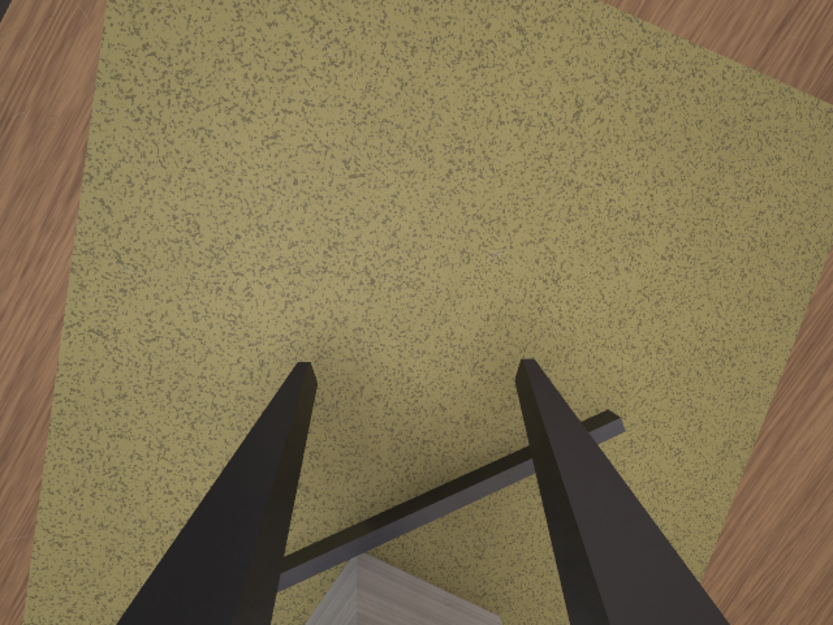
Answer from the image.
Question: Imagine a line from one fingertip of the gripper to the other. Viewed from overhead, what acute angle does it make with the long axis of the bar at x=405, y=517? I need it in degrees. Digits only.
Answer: 20

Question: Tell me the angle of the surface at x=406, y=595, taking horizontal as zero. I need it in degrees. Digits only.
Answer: 90

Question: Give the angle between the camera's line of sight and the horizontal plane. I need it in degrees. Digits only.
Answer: 77

